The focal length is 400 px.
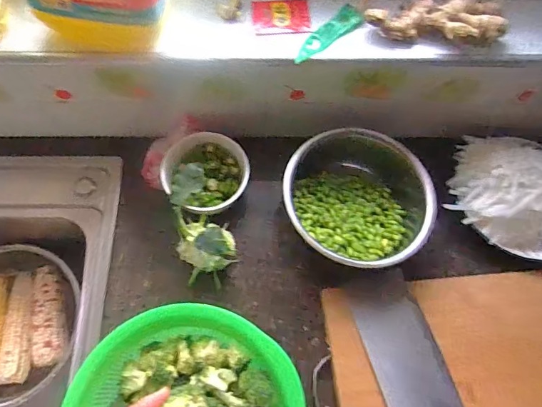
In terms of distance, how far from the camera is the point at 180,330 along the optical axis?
18.03 inches

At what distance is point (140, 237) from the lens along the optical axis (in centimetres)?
56.0

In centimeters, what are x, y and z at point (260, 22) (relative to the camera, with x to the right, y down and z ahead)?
(-1.3, -21.6, 46.4)

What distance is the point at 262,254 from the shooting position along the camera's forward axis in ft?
1.78

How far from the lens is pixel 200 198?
0.53 meters

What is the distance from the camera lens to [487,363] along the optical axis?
1.640 feet

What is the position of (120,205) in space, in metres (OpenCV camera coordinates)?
(-0.217, 0.002, 0.557)

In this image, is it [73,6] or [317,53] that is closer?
[73,6]

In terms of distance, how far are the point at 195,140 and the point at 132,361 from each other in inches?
11.11

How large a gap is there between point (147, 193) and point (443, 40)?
439mm

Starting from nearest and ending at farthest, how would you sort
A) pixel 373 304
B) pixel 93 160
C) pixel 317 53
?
pixel 317 53
pixel 373 304
pixel 93 160

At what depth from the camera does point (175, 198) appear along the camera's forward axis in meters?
0.48

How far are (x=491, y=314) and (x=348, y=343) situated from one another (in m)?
0.19

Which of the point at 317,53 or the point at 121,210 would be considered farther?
the point at 121,210

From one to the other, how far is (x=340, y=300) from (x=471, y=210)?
0.22m

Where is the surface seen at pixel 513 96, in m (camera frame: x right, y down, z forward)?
(0.310, -0.138, 0.526)

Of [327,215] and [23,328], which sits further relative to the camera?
[23,328]

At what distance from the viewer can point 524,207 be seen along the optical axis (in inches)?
20.40

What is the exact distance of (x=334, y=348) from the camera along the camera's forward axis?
1.615 feet

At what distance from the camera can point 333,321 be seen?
505 mm

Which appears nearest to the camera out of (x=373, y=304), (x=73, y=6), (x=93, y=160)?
(x=73, y=6)

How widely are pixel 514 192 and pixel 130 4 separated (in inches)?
19.73

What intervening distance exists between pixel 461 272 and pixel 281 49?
382mm
